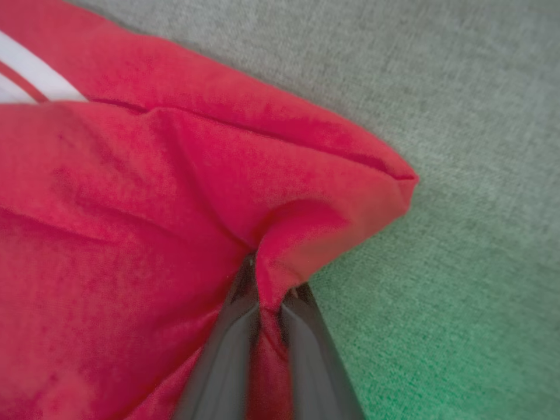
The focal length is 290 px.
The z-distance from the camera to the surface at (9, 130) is 100 millimetres.
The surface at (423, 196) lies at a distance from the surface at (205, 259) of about 72 millimetres.
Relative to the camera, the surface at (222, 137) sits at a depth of 90 millimetres.
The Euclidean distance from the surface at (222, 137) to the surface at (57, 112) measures 66 millimetres.
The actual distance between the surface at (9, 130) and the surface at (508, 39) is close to 172 millimetres.
